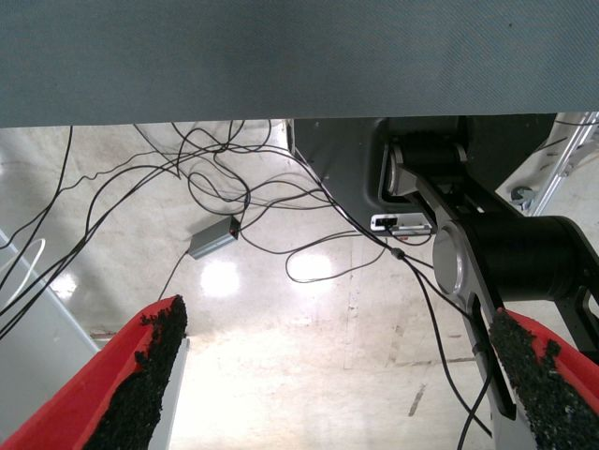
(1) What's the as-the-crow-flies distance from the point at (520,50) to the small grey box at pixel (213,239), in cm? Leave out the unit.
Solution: 127
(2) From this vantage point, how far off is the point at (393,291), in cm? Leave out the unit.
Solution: 174
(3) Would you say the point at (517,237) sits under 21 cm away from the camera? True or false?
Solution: false
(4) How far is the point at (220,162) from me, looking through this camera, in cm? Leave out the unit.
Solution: 122
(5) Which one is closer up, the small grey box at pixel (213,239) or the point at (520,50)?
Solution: point at (520,50)
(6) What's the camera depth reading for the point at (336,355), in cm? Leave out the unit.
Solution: 217
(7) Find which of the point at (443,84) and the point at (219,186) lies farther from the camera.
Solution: point at (219,186)
